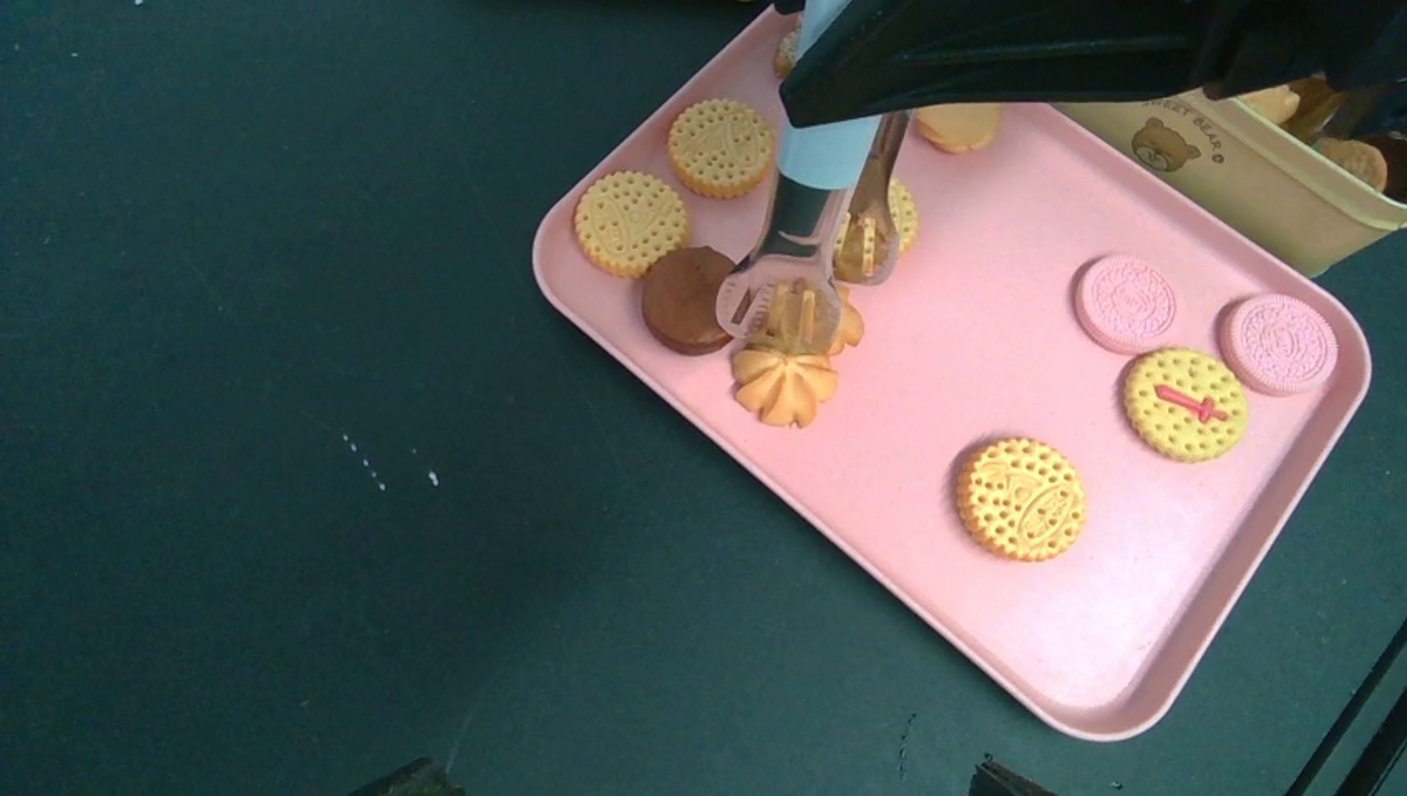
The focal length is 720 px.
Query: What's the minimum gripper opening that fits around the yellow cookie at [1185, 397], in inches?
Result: 2.0 in
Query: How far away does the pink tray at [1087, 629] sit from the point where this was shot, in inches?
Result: 10.7 in
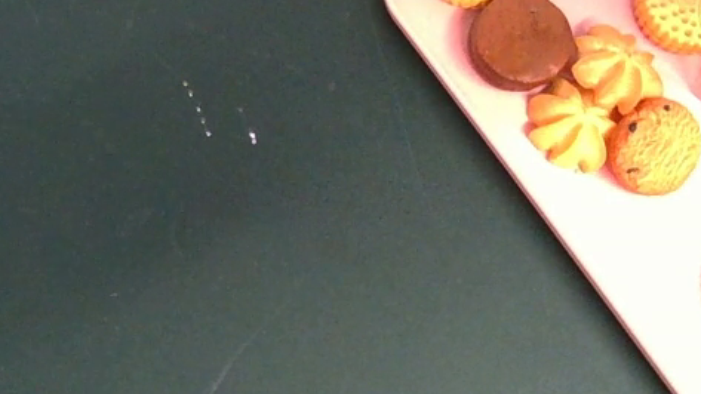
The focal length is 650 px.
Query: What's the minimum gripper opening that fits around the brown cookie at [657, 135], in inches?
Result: 1.7 in
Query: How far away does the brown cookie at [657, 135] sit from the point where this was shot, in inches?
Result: 10.7 in
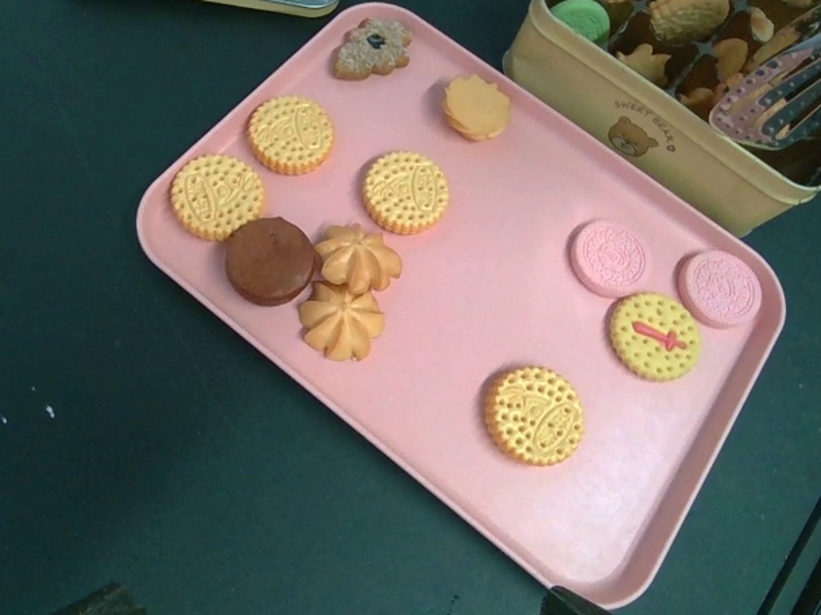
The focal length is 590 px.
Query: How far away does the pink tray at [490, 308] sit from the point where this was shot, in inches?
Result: 12.2 in
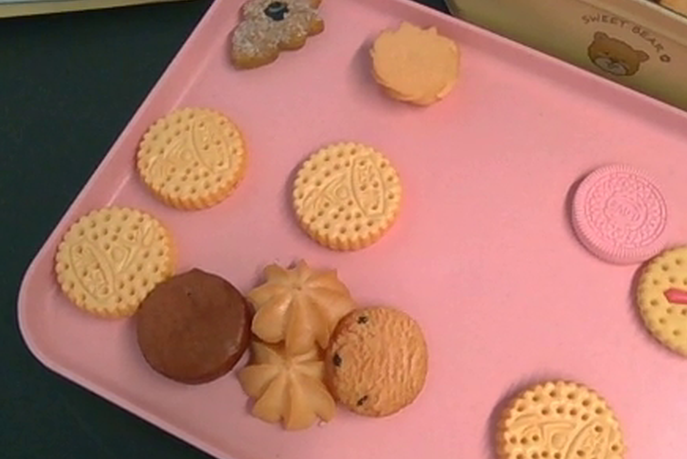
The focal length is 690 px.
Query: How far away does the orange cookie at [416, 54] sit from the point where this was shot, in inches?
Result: 12.2 in
